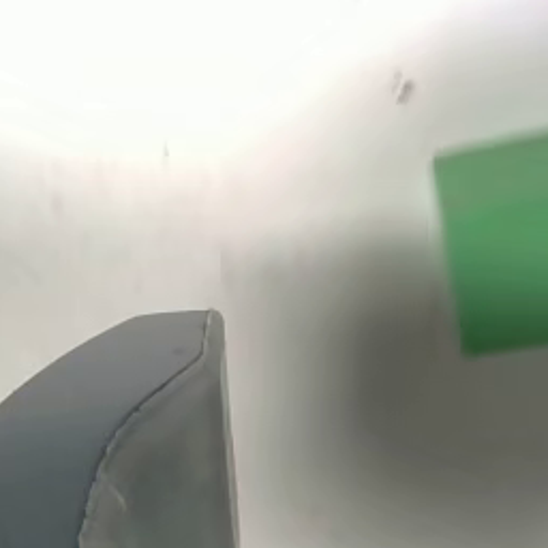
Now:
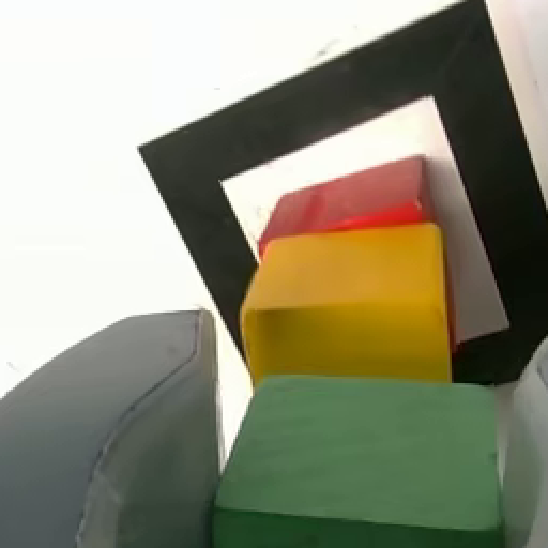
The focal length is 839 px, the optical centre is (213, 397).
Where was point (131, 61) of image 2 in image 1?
out of view
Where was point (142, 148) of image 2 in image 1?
out of view
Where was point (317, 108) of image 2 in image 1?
out of view
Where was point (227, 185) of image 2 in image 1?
out of view
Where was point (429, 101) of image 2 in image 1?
out of view
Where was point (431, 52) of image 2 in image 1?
out of view
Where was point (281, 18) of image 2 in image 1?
out of view
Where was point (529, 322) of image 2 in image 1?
out of view
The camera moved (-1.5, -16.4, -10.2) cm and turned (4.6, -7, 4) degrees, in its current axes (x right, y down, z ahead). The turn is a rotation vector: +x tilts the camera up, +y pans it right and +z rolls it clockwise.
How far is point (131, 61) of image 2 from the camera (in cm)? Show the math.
In image 1: out of view, so can't triangulate
Depth by eye ≈ 22.4 cm
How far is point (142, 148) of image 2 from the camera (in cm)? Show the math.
In image 1: out of view, so can't triangulate
Depth by eye ≈ 23.6 cm
